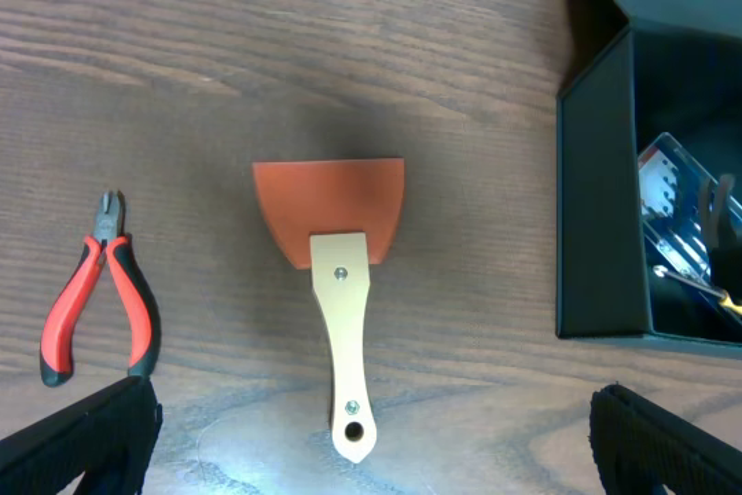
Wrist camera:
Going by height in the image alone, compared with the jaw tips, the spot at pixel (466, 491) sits lower.
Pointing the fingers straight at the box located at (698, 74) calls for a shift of 21 cm to the right and 5 cm up.
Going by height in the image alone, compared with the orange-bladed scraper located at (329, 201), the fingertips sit lower.
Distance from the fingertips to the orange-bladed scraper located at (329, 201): 20 cm.
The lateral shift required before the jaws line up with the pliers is 15 cm to the left.
